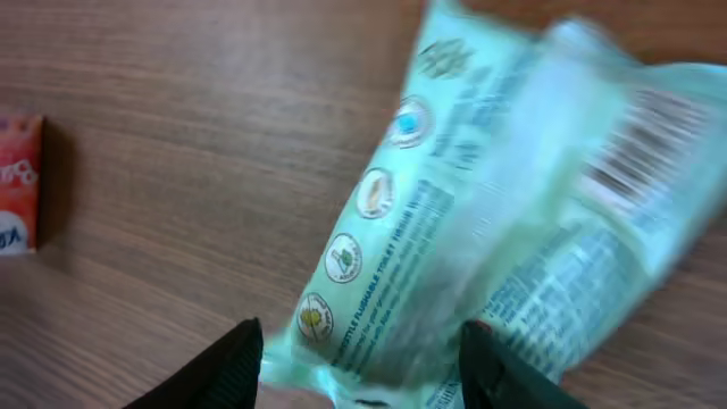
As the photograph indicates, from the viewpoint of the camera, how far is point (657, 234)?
8.3cm

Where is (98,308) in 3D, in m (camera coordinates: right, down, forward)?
(-0.128, 0.052, 0.179)

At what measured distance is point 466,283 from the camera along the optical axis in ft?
0.309

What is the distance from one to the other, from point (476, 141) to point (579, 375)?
7.5cm

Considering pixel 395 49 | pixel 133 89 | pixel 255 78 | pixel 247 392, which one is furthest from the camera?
pixel 133 89

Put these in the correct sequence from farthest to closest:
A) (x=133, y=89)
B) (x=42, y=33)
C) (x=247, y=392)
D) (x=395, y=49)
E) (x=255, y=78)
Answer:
1. (x=42, y=33)
2. (x=133, y=89)
3. (x=255, y=78)
4. (x=395, y=49)
5. (x=247, y=392)

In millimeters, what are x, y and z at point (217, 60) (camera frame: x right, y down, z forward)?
(-57, -57, 147)

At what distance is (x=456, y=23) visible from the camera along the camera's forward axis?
95mm

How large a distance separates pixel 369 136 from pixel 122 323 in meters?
0.149

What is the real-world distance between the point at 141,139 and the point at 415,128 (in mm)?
132

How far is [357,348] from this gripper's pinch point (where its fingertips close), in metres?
0.005

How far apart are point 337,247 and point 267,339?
6.7 cm

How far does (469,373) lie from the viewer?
0.280 feet

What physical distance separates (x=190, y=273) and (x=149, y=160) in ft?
0.175

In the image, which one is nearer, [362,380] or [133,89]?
[362,380]

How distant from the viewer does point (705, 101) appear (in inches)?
3.14

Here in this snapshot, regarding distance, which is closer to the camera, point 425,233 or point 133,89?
point 425,233

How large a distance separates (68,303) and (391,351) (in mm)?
182

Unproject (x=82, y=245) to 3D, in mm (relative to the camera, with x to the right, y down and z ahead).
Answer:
(-138, 21, 181)

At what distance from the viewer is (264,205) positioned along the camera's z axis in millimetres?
141

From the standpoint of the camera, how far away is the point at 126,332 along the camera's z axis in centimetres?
17.2

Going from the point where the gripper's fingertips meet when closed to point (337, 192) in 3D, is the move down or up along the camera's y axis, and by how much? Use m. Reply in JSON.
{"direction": "up", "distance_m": 0.039}

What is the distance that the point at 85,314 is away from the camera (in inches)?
7.18

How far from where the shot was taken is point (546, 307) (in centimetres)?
8.8

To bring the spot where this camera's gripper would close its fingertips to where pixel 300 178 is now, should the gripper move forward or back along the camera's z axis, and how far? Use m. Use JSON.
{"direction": "forward", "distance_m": 0.040}

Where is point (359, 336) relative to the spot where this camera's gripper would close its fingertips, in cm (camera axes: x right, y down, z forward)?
(0.0, 0.1, 0.3)

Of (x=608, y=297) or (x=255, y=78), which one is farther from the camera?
(x=255, y=78)
